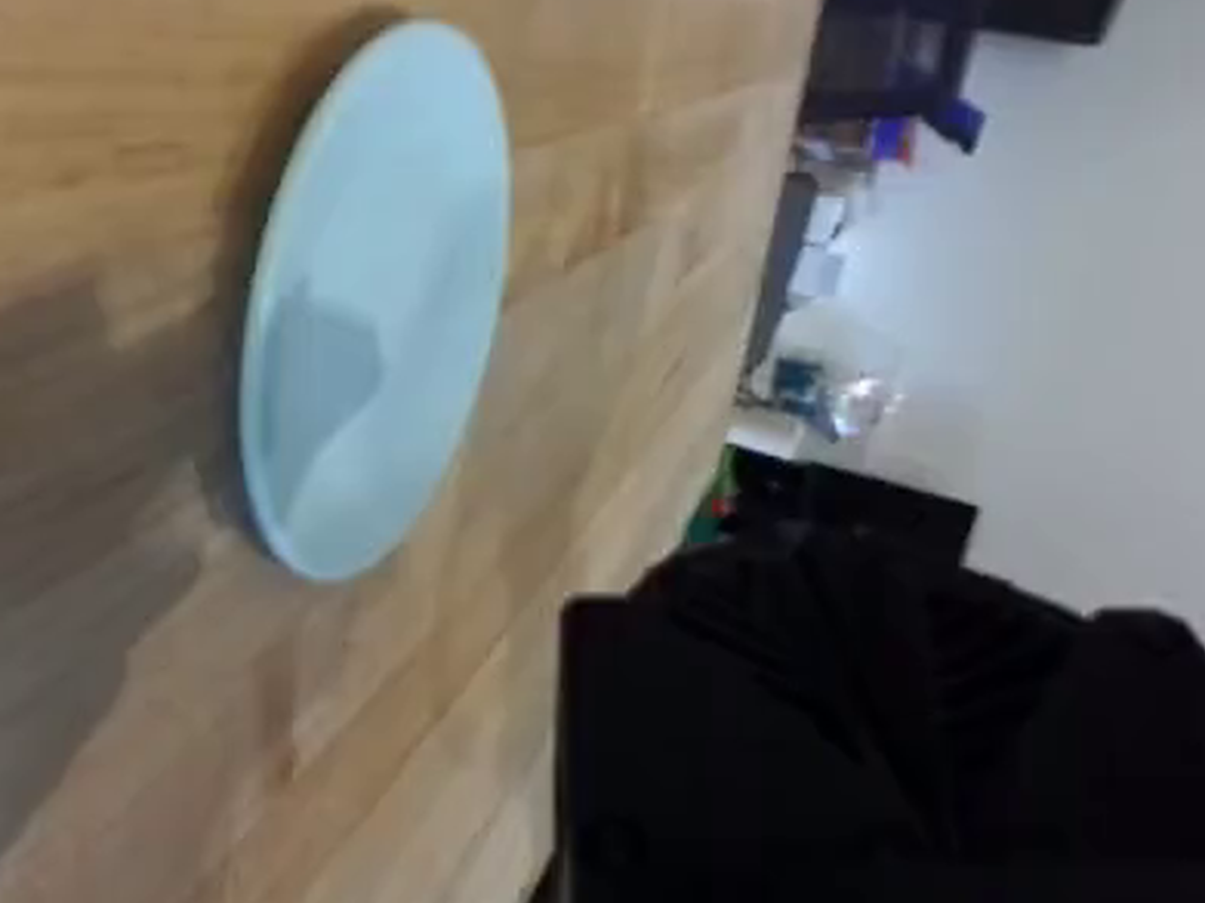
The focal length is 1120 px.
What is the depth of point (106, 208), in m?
0.152
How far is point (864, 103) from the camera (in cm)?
174.6
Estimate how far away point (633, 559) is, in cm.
66.3
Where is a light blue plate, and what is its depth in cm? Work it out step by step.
Location: (377, 281)
Endpoints: (311, 578), (438, 25)
Size in the image = √((438 - 311)² + (578 - 25)²) = 567 px
Actual size ≈ 11.0 cm
Depth = focal length · actual size / size in the image = 1120 · 11.0 / 567 = 21.7 cm
